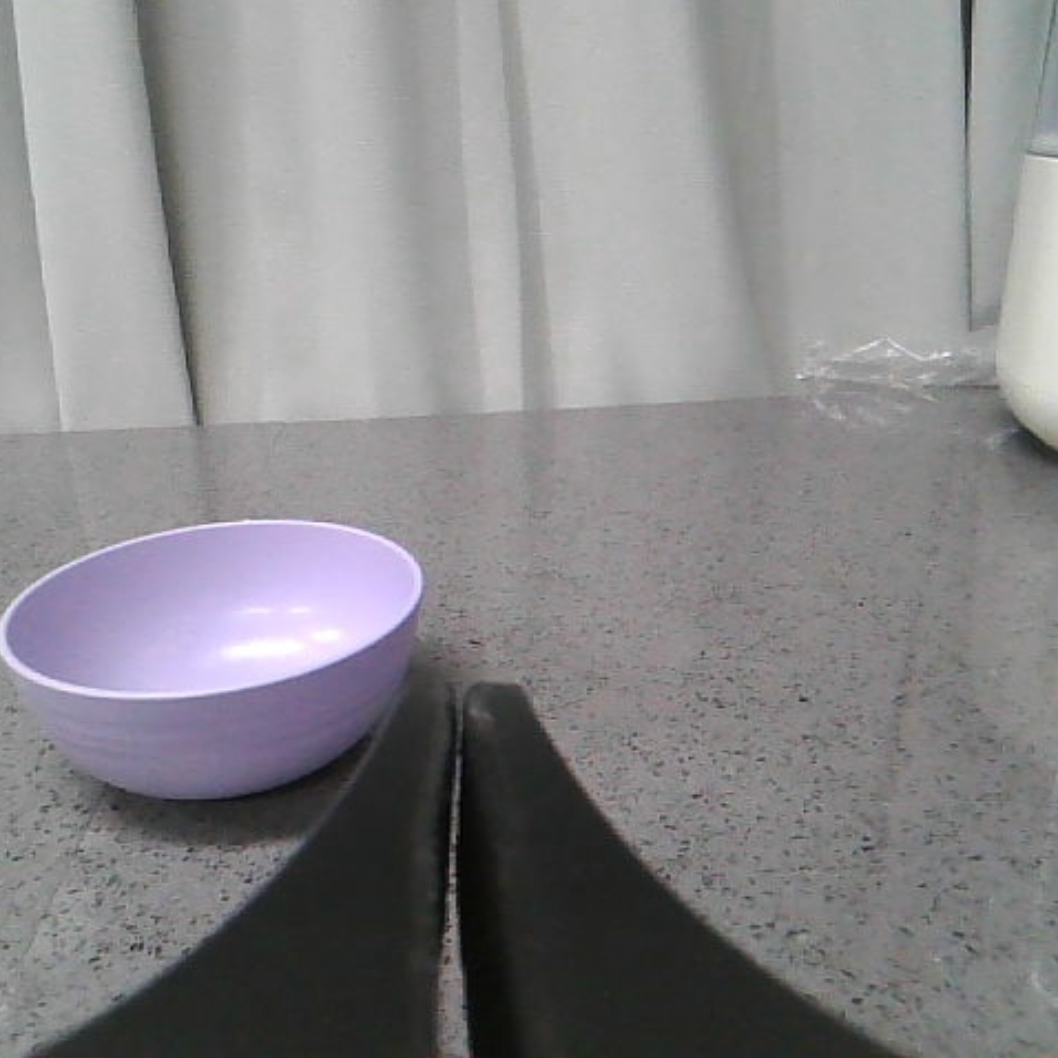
- Can you estimate how wide the lavender bowl seen at (x=209, y=660) actually is?
- 11.3 centimetres
- Can you tell how far the lavender bowl seen at (x=209, y=660) is from the camera?
- 40.1 centimetres
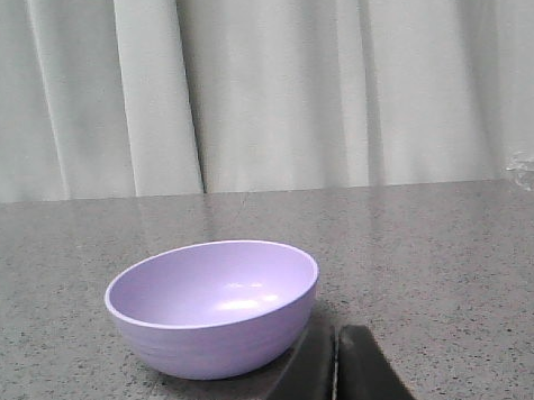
- Can you tell how far the lavender bowl seen at (x=209, y=310) is from the camera?
- 40.6 centimetres
